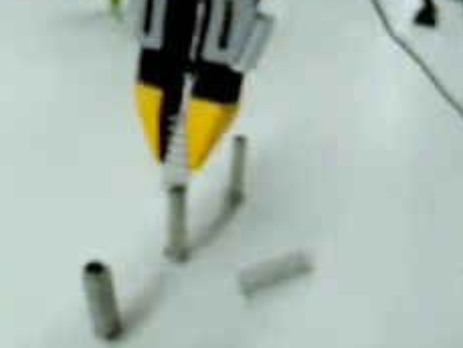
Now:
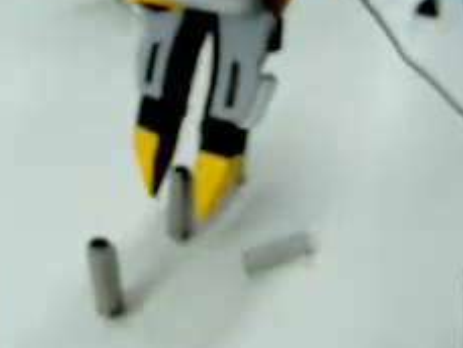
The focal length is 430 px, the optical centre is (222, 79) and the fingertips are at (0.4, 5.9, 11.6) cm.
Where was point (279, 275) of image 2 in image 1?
[277, 295]
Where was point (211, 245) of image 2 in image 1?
[207, 266]
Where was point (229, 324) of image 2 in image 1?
[227, 345]
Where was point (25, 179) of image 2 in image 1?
[21, 196]
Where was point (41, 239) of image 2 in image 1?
[39, 255]
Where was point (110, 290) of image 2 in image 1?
[106, 312]
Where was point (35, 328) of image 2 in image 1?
out of view
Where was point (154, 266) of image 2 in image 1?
[151, 287]
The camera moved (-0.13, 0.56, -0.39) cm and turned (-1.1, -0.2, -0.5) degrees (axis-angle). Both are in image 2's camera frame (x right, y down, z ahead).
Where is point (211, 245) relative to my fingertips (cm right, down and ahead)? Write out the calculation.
Match in image 1: (207, 266)
Lens distortion: large, but it has little effect on this depth
Corrected for the turn = (207, 266) rotated by (1.1, 0.2, 0.5) degrees = (207, 256)
Disparity in y = 256 - 245 = 11 px
Pixels from centre = 256 - 79 = 177 px
Depth = (focal length * move down - pixels from centre * move ahead) / disparity = (430 * 0.56 - 177 * (-0.39)) / 11 = (240.8 - (-69.03)) / 11 = 309.83 / 11 = 28.2 cm
Right of the camera: about -0.8 cm
Down from the camera: about 11.5 cm
From the fingertips = (right, down, depth) - fingertips = (-0.8, 11.5, 28.2) - (0.4, 5.9, 11.6) = (-1.2, 5.6, 16.6) cm
Between the fingers? no
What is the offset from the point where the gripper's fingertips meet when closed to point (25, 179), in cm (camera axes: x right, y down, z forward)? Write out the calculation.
Match in image 1: (21, 196)
Lens distortion: too large to triangulate
Depth by eye: about 32.0 cm
Right of the camera: about -16.2 cm
Down from the camera: about 8.2 cm
From the fingertips = (right, down, depth) - fingertips = (-16.2, 8.2, 32.0) - (0.4, 5.9, 11.6) = (-16.6, 2.3, 20.4) cm
Between the fingers? no
